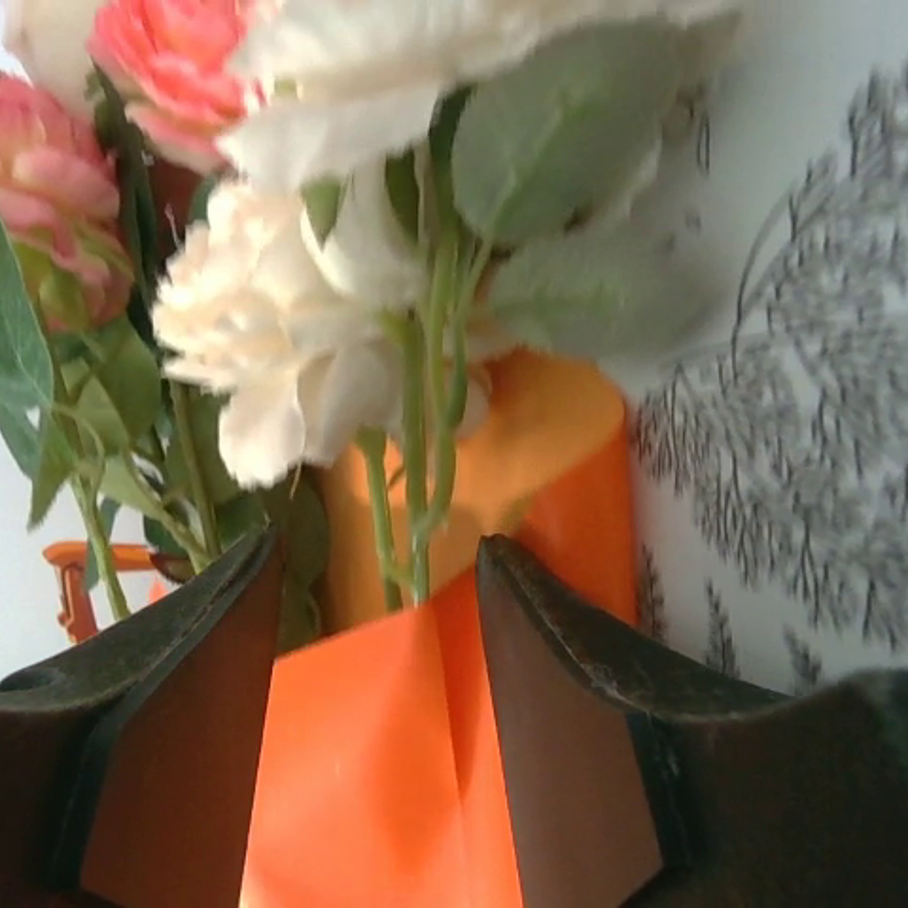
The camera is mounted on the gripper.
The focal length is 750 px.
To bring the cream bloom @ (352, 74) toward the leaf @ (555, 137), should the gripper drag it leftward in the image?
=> No
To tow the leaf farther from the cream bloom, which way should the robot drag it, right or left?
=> Right
